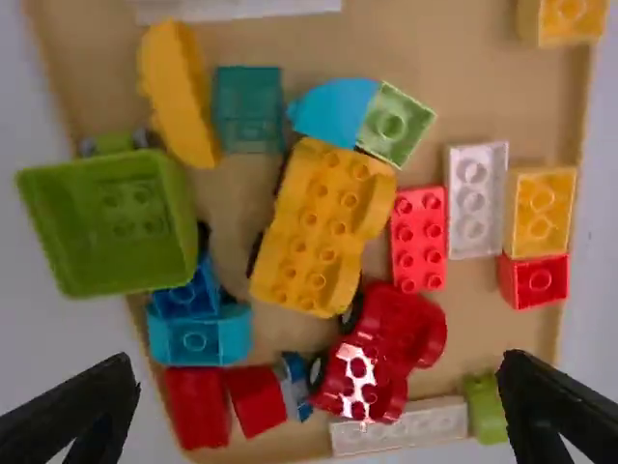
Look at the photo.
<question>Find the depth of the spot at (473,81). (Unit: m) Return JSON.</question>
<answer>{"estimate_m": 0.199}</answer>
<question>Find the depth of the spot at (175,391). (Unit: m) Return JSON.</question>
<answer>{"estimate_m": 0.242}</answer>
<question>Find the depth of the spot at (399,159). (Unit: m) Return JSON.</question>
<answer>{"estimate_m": 0.194}</answer>
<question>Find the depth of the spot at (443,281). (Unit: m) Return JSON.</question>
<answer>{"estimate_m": 0.226}</answer>
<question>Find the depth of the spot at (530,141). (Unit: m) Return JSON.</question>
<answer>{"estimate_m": 0.211}</answer>
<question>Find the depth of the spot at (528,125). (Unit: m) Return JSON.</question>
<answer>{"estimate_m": 0.208}</answer>
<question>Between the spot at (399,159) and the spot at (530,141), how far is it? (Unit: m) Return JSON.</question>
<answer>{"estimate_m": 0.082}</answer>
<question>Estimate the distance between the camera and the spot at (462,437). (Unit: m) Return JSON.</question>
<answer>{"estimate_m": 0.273}</answer>
